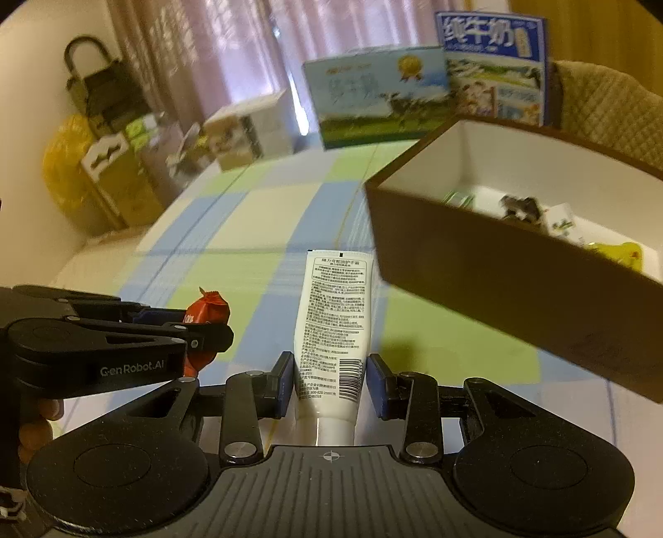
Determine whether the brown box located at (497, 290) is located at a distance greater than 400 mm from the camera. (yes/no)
No.
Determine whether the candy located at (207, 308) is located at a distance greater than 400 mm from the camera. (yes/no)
No.
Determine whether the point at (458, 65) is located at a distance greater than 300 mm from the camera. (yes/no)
Yes.
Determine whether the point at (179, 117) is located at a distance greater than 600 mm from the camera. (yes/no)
Yes.
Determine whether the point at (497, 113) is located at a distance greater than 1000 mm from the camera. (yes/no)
No.
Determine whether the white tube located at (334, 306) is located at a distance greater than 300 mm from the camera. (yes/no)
No.
